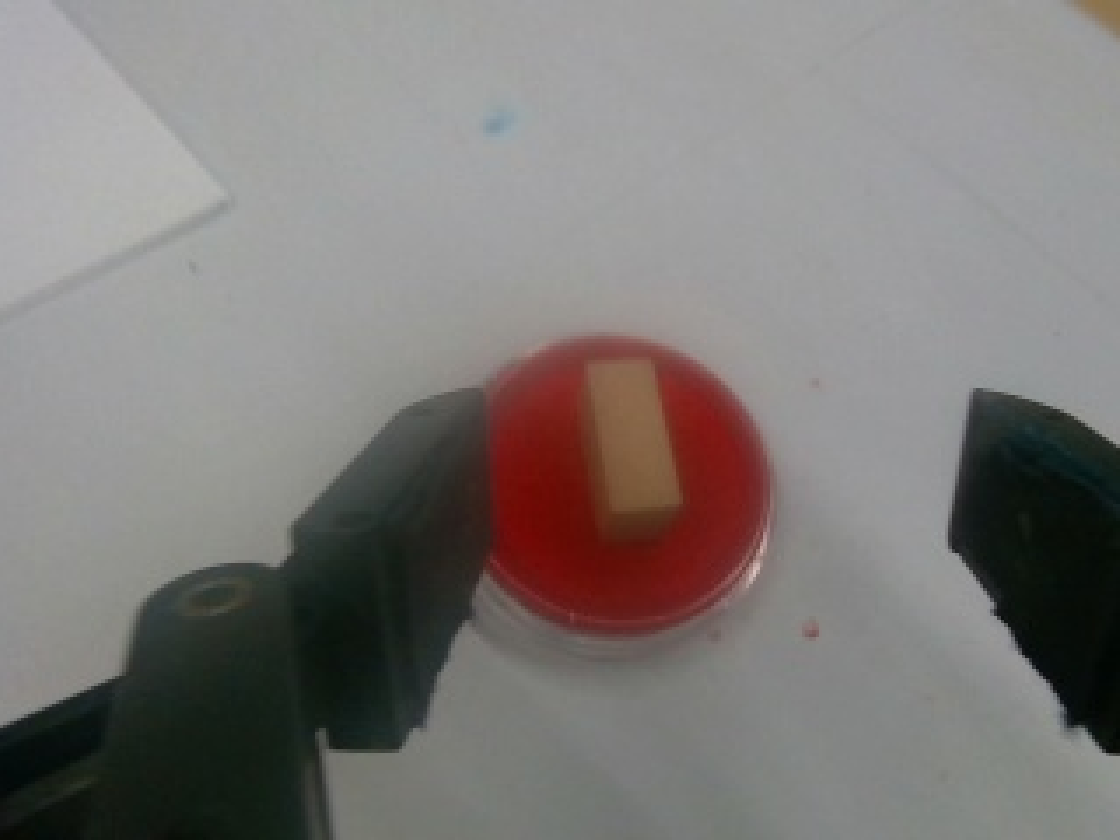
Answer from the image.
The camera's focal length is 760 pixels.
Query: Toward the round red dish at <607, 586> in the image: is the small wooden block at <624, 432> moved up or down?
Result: down
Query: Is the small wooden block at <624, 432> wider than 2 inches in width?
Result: no
